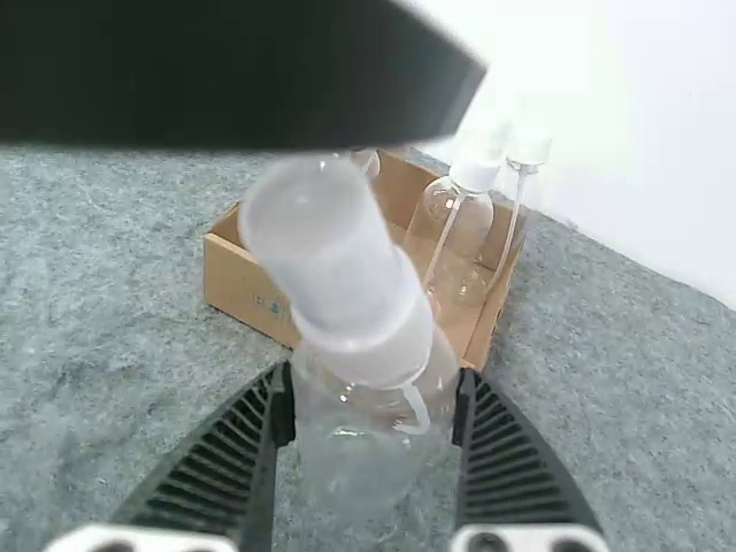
Between point 580,165 and point 160,297, the more distant from the lens is point 580,165.
The 3D distance between point 370,346 and point 399,323 comes to 0.3 inches.
The 3D distance between point 634,420 and point 672,285 comes to 6.4 inches.
The distance from the camera to point 399,323 comes out to 3.9 inches.
The distance from the camera to point 370,346 is 3.9 inches.
